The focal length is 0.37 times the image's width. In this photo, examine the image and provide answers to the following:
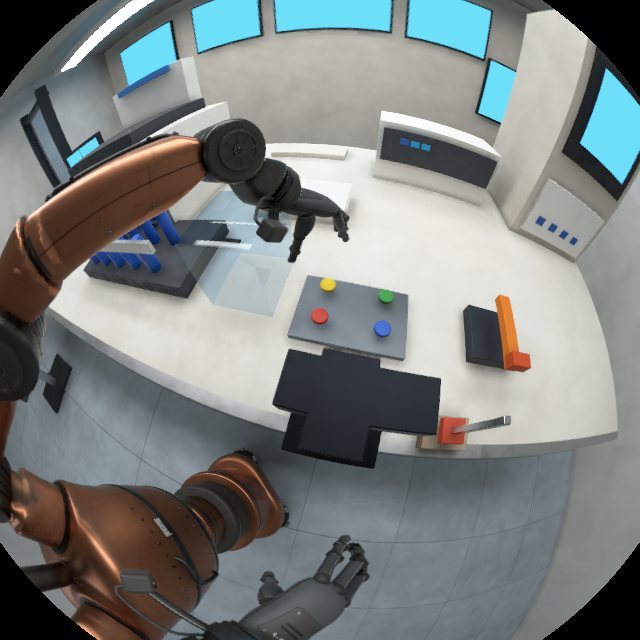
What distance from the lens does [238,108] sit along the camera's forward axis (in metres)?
2.277

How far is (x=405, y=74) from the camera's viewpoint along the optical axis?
153.1cm

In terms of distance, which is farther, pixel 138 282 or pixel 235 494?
pixel 235 494

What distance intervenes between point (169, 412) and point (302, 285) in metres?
1.426

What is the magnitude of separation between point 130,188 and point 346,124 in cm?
339.7

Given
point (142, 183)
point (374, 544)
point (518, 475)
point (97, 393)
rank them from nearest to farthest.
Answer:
point (142, 183) → point (374, 544) → point (518, 475) → point (97, 393)

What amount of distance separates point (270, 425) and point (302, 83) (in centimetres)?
355.1

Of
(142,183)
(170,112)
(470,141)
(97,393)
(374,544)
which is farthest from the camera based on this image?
(97,393)

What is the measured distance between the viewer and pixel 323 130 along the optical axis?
250.2 cm

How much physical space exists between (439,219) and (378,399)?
3.027 feet

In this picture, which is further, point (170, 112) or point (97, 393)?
point (97, 393)

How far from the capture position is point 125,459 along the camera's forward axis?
3.670 ft

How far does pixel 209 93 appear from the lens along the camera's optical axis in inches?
79.29

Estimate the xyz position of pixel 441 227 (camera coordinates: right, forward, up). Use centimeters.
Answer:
(50.2, 83.0, 38.3)

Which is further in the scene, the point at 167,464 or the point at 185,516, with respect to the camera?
the point at 167,464

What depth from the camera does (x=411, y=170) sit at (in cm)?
92.0

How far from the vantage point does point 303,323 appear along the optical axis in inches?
23.60

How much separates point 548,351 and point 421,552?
141.1cm

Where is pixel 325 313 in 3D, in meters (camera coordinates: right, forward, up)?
(0.014, 0.583, 0.016)

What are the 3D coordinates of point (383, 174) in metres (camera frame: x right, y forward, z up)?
(0.316, 0.985, 0.724)

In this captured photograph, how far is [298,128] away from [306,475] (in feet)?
12.673

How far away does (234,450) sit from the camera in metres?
1.243

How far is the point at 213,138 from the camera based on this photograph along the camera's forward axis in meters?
0.144
